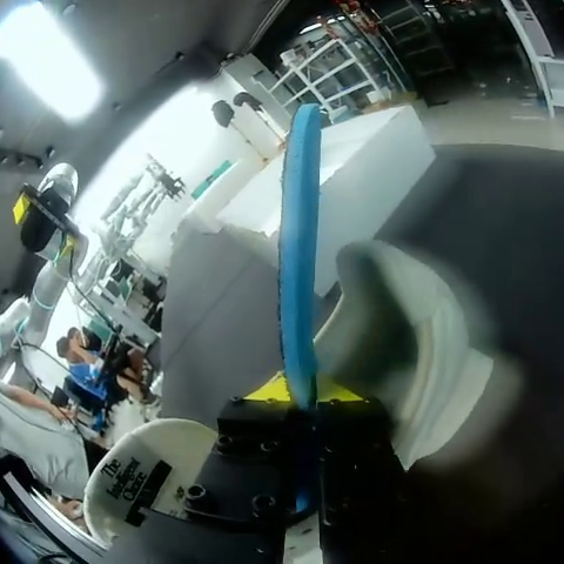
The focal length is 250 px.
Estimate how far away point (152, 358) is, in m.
1.634
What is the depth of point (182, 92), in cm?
308.6
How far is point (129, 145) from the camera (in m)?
2.994
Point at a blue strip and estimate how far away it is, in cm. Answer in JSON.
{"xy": [300, 199], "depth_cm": 7.5}
